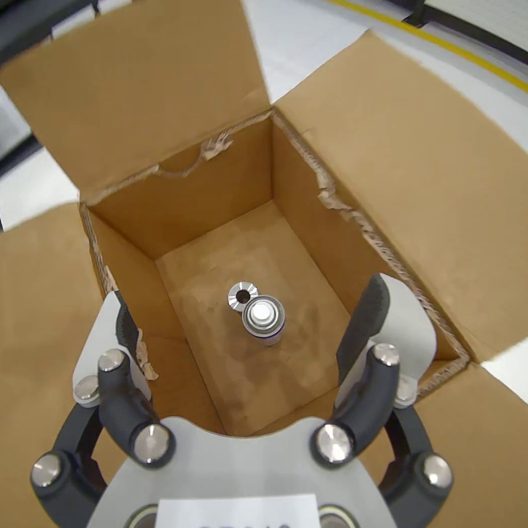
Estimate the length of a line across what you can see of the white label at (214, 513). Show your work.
Real size ≈ 3.4 cm
Opposite edges: (157, 513), (318, 513)
Size in pixels = 318 - 157 = 161 px
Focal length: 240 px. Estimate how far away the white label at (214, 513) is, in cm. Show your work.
Depth = focal length × real size / size in pixels = 240 × 3.4 / 161 = 5.1 cm
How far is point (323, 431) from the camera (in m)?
0.059
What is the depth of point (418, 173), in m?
0.195
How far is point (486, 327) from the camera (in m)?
0.161
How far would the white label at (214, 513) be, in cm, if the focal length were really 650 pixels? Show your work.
Depth = focal length × real size / size in pixels = 650 × 3.4 / 161 = 13.7 cm
